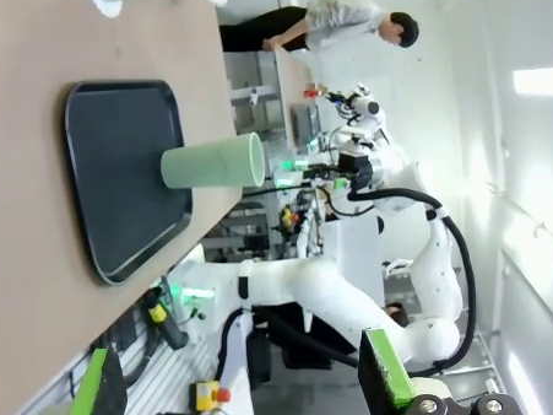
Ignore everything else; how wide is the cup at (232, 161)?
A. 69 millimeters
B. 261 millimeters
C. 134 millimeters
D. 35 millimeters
A
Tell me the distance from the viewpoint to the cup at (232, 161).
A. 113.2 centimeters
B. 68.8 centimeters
B
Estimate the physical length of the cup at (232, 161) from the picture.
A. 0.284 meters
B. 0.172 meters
B
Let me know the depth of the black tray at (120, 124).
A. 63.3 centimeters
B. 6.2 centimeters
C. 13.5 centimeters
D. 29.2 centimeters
A
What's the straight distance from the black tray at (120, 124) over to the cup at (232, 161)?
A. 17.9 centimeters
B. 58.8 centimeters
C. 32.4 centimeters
A
